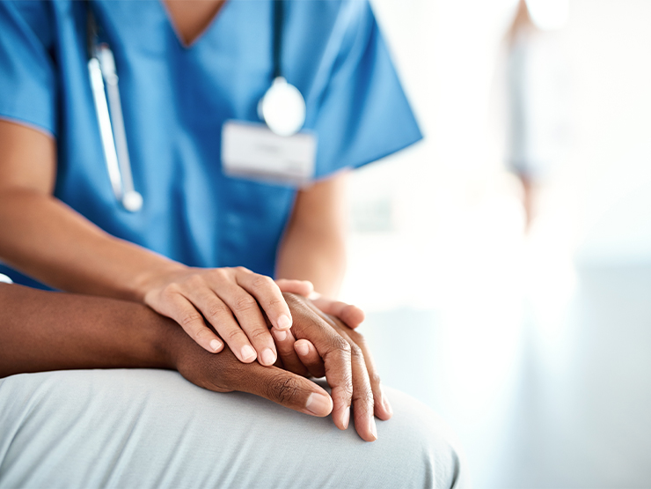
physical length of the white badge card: 3.1 inches
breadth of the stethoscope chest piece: 1.9 inches
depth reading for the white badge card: 21.8 inches
